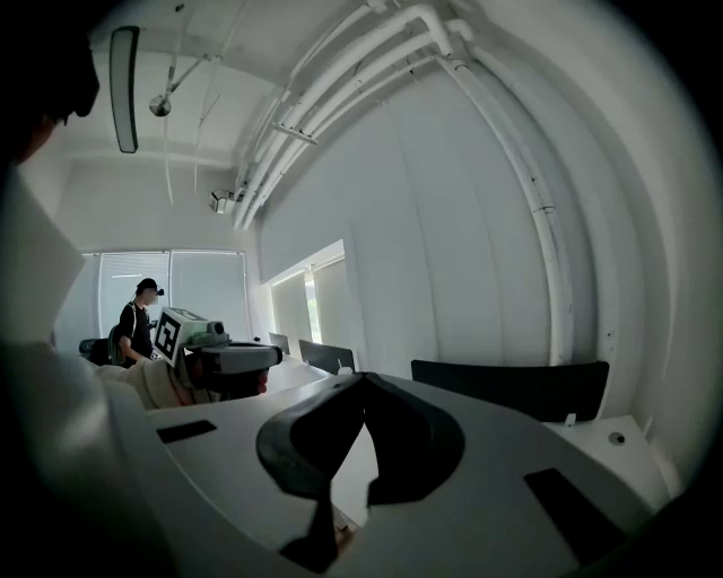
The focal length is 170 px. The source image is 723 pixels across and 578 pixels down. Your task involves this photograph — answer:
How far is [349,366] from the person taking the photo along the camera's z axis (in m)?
1.070

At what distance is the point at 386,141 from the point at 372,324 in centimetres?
122.4

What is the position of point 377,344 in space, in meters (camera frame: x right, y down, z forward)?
(0.094, 0.364, 1.056)

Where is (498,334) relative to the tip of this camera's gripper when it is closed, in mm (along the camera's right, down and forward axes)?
(589, 148, 500)

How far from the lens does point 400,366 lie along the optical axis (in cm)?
94.8

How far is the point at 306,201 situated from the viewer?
5.244 feet

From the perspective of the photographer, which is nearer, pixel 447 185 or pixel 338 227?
pixel 447 185

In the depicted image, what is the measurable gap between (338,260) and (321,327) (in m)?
0.752

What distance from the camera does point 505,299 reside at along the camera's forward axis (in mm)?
589

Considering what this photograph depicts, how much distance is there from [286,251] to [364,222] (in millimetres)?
1254

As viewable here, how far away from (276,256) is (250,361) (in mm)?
2298

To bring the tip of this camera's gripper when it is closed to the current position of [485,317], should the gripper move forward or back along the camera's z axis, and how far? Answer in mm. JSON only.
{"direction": "forward", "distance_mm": 541}

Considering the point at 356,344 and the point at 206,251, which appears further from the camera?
the point at 206,251

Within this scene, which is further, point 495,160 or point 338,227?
point 338,227

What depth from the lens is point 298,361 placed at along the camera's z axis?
1.721 meters

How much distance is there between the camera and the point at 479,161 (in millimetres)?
597

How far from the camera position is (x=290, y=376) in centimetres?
131.7

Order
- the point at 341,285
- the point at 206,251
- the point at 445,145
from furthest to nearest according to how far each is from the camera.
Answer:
the point at 206,251 → the point at 341,285 → the point at 445,145

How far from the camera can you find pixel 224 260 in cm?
237.7

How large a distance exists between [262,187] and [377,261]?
6.104ft

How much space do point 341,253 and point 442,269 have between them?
3.081 feet

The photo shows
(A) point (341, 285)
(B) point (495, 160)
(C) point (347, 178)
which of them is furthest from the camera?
(A) point (341, 285)

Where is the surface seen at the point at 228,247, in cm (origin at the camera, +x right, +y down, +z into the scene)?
(-228.1, -68.4, 242.2)

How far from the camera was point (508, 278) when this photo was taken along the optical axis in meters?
0.577

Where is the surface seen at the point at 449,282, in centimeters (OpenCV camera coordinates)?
(40.5, -2.5, 75.4)

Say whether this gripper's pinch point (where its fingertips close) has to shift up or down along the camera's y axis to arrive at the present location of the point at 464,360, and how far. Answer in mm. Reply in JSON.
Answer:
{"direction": "down", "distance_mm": 293}

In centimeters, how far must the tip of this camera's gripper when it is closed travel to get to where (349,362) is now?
106.9
